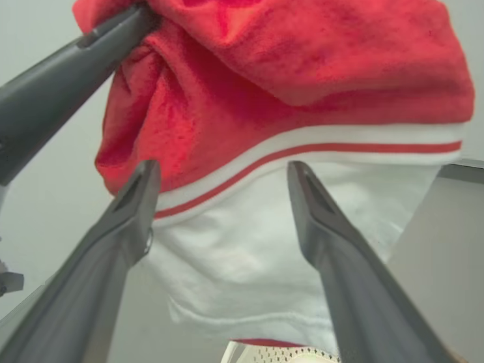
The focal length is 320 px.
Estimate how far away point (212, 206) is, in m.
0.13
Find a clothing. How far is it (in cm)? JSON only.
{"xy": [299, 63], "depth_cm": 10.9}
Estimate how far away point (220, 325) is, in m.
0.15
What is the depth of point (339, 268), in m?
0.07
